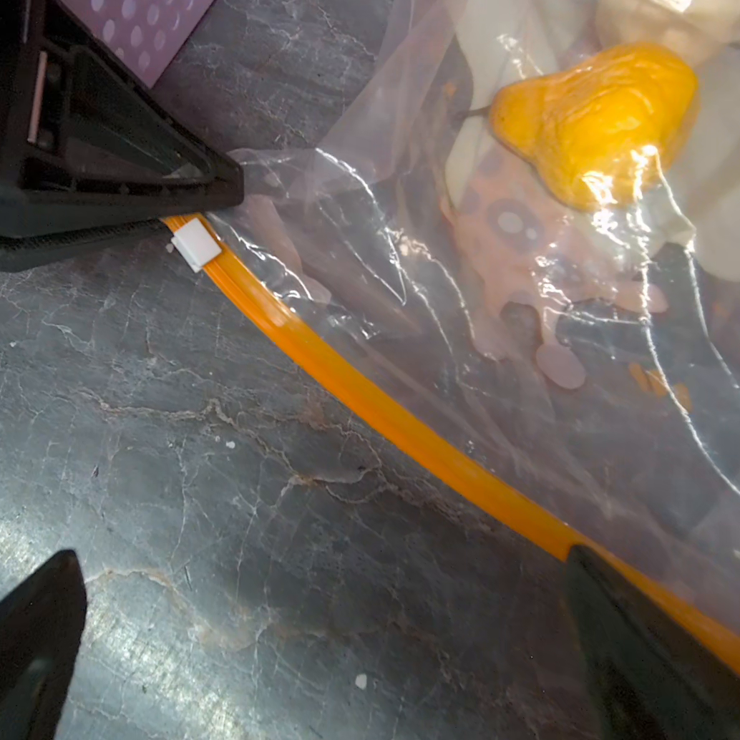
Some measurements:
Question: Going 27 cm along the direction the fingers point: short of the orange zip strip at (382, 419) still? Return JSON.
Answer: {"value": false}

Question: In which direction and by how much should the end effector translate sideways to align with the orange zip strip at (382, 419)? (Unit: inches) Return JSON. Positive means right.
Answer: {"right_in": 1.1}

